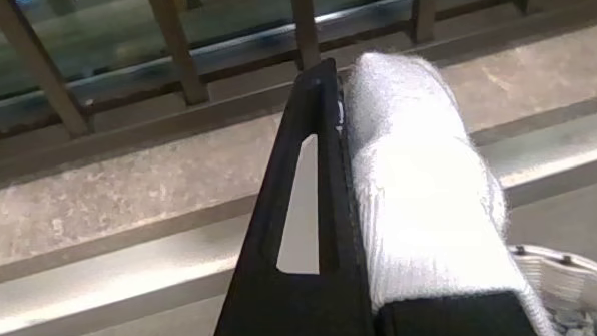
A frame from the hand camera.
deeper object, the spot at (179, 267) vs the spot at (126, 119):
The spot at (179, 267)
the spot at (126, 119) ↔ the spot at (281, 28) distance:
194 millimetres
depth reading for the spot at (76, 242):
693 millimetres
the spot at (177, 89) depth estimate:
704 millimetres
